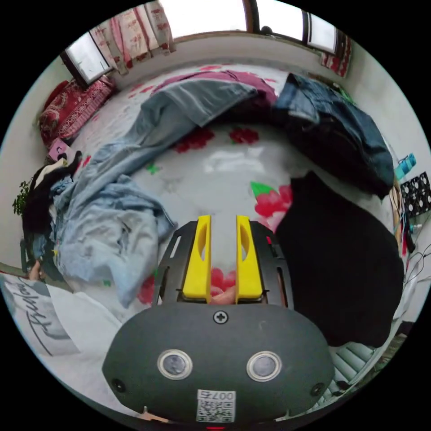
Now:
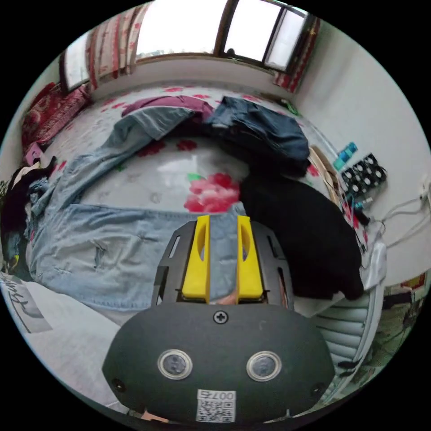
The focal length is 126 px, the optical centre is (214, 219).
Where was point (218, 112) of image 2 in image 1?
[290, 95]
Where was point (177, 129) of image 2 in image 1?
[232, 113]
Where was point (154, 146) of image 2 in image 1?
[198, 136]
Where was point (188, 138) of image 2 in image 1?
[245, 126]
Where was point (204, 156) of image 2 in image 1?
[270, 153]
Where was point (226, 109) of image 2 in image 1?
[300, 92]
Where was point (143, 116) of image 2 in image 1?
[181, 92]
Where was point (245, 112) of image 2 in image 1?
[330, 101]
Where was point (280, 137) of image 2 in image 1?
[371, 147]
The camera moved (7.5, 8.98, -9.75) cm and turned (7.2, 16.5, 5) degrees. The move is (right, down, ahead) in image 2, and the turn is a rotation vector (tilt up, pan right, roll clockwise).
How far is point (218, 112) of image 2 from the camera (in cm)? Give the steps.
In image 1: (290, 95)
Lens distortion: too large to triangulate
Depth ≈ 33.8 cm
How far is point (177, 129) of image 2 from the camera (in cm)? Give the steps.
In image 1: (232, 113)
Lens distortion: too large to triangulate
Depth ≈ 37.6 cm
